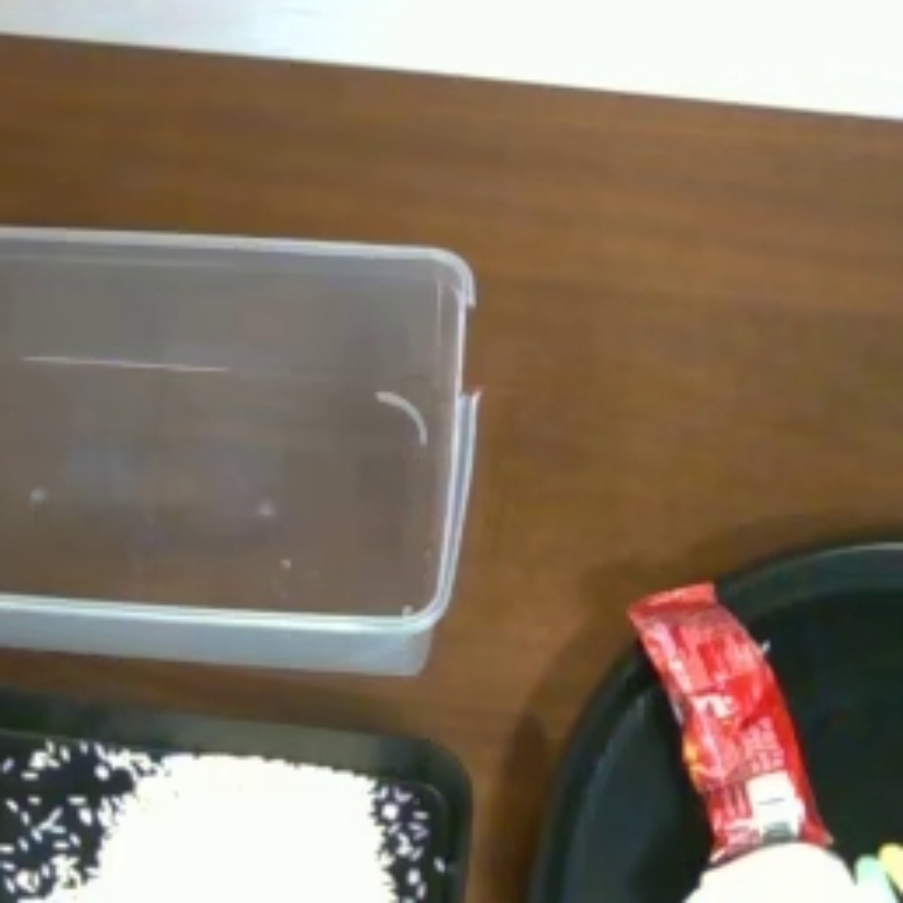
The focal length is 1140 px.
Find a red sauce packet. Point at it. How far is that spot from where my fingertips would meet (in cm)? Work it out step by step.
Where the fingertips would meet: at (395, 876), depth ≈ 9.5 cm
Red sauce packet: at (740, 740), depth ≈ 48.1 cm
Forward = object depth - fingertip depth = 48.1 - 9.5 = 38.6 cm
Right of the fingertips ≈ 14.2 cm
Down from the fingertips ≈ 7.9 cm
Distance = √(forward² + right² + down²) = √(38.6² + 14.2² + 7.9²) = 41.9 cm
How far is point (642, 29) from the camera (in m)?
0.665
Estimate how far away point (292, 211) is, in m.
0.668
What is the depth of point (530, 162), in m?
0.680
